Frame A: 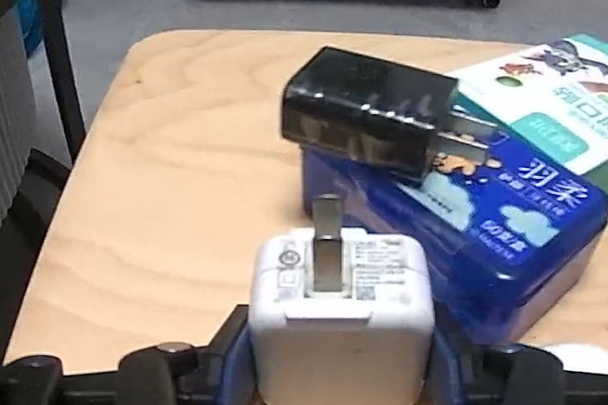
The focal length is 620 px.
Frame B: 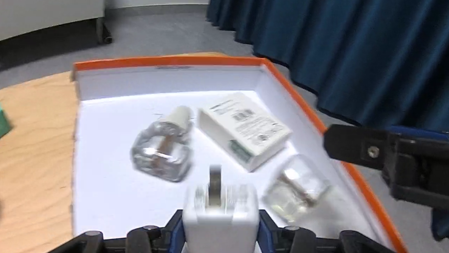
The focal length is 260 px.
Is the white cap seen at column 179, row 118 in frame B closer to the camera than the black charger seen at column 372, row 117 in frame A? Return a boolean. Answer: false
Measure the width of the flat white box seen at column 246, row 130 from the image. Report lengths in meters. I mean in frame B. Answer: 0.078 meters
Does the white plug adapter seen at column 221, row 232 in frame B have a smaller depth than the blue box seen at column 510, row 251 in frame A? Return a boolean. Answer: true
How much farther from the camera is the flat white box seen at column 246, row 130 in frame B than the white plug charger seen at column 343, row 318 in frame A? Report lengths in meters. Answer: 0.126 meters
